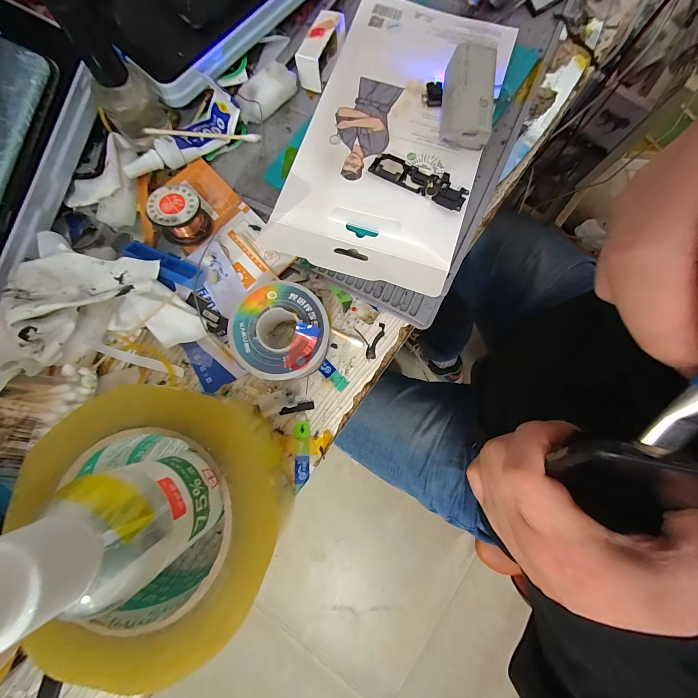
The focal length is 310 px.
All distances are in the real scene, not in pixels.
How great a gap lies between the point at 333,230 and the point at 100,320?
14.9cm

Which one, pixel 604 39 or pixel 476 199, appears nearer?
pixel 476 199

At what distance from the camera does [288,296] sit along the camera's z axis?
0.169 metres

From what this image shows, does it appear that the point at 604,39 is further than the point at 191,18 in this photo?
Yes

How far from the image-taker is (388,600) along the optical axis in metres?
0.848

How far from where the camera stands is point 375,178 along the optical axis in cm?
20.5

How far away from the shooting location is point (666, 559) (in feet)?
0.482

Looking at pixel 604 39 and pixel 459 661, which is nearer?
pixel 604 39

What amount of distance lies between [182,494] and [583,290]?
520 millimetres

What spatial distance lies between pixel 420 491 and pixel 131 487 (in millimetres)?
363

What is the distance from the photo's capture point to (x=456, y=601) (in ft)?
2.764

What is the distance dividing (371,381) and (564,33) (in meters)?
0.319

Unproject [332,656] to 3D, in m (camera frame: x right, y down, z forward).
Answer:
(-0.042, 0.812, 0.808)

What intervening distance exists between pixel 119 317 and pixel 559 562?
274 mm

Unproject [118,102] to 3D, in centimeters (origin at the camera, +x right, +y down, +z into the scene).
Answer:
(-14.0, -14.9, 18.6)

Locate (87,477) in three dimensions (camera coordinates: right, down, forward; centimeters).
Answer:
(-8.0, 3.9, 9.4)

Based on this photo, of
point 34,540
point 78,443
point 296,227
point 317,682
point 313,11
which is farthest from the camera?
point 317,682

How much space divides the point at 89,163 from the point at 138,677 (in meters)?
0.278

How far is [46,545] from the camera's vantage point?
0.070m

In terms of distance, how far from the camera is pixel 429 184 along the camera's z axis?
20.0 centimetres

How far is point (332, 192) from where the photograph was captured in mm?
204

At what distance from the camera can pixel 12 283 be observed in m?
0.164

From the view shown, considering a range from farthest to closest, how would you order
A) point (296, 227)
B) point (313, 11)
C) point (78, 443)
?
point (313, 11), point (296, 227), point (78, 443)
